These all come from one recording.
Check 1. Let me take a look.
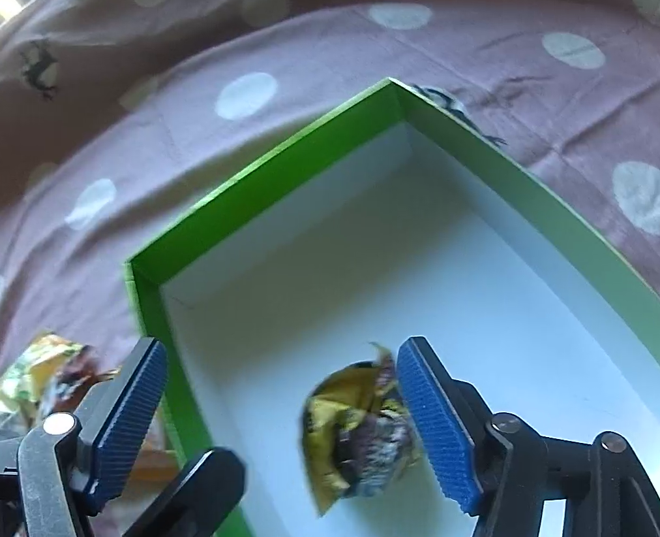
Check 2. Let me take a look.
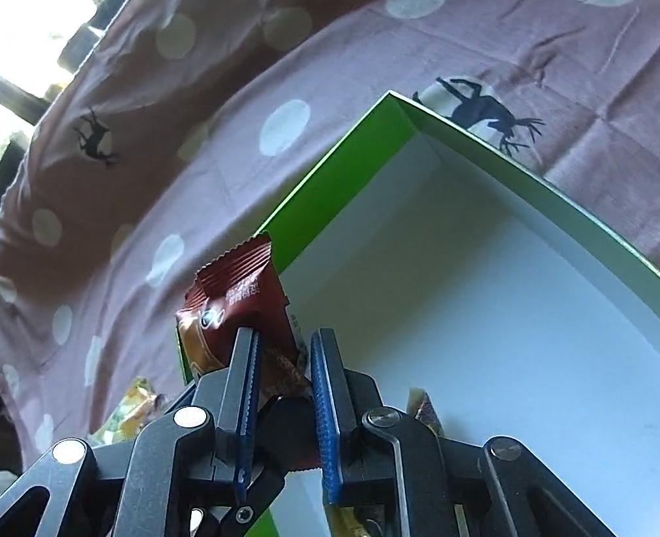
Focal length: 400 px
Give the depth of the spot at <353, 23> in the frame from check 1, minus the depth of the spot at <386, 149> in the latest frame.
0.152 m.
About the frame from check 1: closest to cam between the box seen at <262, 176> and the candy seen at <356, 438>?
The candy.
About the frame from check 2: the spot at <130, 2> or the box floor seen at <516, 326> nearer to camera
The box floor seen at <516, 326>.
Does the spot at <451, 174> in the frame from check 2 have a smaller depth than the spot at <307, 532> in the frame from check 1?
No.
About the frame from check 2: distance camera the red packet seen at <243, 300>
~0.118 m.
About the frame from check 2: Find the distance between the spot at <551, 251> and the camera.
~0.186 m.
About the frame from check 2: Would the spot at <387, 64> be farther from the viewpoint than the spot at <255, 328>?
Yes.
